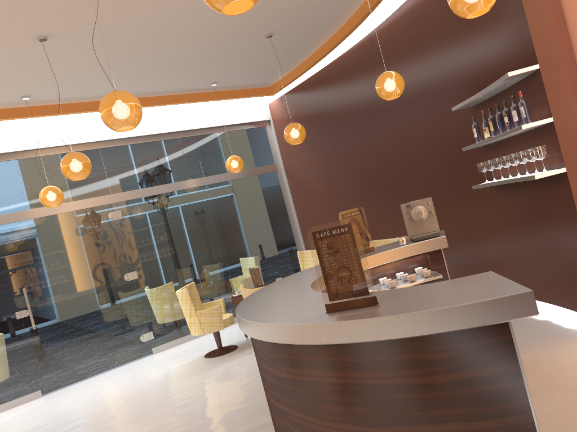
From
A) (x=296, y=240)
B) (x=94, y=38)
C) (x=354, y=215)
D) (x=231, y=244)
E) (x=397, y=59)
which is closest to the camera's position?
(x=354, y=215)

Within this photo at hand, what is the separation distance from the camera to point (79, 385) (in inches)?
283

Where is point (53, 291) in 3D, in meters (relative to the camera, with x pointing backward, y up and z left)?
(-7.31, -1.11, 3.44)

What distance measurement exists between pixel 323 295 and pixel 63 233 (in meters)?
6.22

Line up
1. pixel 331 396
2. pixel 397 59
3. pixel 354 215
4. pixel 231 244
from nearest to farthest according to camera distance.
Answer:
pixel 331 396 < pixel 354 215 < pixel 397 59 < pixel 231 244

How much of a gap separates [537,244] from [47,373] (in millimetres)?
6584

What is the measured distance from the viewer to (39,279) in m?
7.24

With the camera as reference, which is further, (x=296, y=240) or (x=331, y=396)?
(x=296, y=240)

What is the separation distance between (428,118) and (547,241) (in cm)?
228

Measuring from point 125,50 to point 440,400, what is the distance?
17.8 ft

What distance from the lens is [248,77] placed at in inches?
328

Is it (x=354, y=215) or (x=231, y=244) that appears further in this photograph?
(x=231, y=244)

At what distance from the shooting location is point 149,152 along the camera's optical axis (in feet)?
27.5

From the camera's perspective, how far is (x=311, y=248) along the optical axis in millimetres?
2388

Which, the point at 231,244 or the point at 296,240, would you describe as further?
the point at 296,240

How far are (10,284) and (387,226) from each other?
5.53m

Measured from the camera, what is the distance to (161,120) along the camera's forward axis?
850cm

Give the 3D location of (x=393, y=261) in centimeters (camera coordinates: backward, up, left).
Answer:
(-423, -38, -88)

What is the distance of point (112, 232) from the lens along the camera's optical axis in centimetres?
788

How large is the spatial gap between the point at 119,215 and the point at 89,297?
1358 millimetres

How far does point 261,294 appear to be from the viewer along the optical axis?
3.57 meters

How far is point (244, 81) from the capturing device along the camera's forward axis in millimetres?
8510

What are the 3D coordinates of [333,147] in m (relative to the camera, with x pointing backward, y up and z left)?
(-8.40, 1.15, -0.75)
